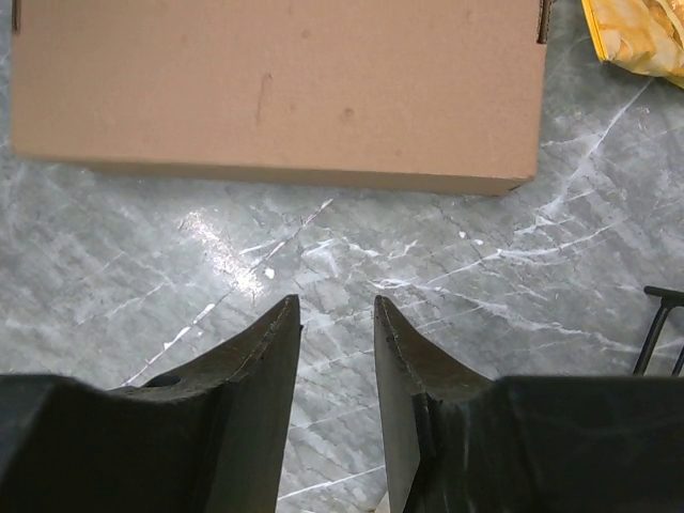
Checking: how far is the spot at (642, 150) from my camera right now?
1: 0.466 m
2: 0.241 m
2: 0.241 m
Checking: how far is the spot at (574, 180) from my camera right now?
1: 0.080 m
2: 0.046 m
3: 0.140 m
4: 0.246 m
4: 0.246 m
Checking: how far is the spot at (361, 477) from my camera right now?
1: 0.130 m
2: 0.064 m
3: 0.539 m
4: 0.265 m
4: 0.265 m
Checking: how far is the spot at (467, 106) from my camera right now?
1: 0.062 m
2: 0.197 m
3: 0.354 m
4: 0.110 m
2: 0.197 m
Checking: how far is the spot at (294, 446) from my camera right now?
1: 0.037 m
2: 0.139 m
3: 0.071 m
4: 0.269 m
4: 0.269 m
